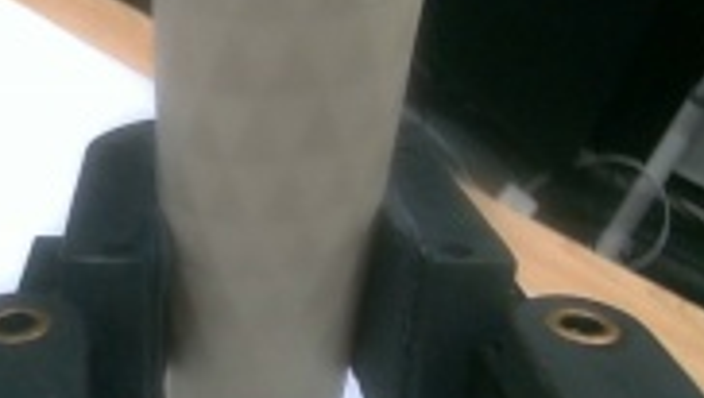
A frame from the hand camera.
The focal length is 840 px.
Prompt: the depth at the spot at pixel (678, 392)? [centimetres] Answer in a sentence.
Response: The spot at pixel (678, 392) appears at a camera distance of 7.0 centimetres.

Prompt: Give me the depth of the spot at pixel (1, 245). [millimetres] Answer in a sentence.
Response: The spot at pixel (1, 245) sits 310 millimetres from the camera.

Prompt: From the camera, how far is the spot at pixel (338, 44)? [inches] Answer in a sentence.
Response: The distance between the lens and the spot at pixel (338, 44) is 2.8 inches.

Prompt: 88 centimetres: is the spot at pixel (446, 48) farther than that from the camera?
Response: yes

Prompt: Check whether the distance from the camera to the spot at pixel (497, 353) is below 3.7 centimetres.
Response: no

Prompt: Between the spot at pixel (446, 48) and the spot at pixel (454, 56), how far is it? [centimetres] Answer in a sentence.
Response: As the crow flies, the spot at pixel (454, 56) to the spot at pixel (446, 48) is 2.5 centimetres.

